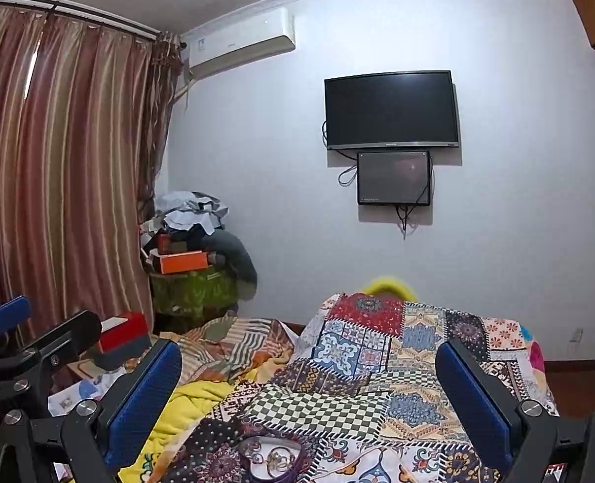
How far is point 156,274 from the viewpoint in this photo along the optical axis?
5.732 ft

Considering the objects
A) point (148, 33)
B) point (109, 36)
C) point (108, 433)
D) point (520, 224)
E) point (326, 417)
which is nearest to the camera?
point (108, 433)

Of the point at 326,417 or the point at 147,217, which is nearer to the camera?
the point at 326,417

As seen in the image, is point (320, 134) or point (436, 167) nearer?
point (436, 167)

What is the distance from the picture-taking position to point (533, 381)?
57.0cm

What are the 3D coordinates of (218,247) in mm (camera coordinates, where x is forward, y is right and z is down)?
(1806, -476, 34)

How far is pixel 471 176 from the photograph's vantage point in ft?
4.60

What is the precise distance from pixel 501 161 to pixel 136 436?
174.9 cm

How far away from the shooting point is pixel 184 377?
0.89 meters

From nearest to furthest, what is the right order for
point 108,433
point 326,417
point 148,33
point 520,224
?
point 108,433, point 326,417, point 520,224, point 148,33

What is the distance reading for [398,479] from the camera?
0.33 meters

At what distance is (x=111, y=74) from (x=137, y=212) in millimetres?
1065

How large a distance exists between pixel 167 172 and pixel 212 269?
1016 mm

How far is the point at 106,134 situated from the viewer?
168.0 centimetres

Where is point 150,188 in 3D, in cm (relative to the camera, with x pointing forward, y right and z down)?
(211.5, -112.1, -41.5)

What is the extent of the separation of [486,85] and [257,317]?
2.08 meters

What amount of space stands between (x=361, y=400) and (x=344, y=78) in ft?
5.35

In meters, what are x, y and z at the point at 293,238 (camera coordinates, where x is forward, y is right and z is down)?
(1.885, -0.026, -0.020)

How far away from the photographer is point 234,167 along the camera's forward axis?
78.88 inches

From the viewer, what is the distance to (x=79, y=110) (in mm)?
1477

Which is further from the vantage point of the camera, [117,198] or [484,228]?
[117,198]

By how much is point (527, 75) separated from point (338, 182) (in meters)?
1.34

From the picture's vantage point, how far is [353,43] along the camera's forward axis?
157.1 cm
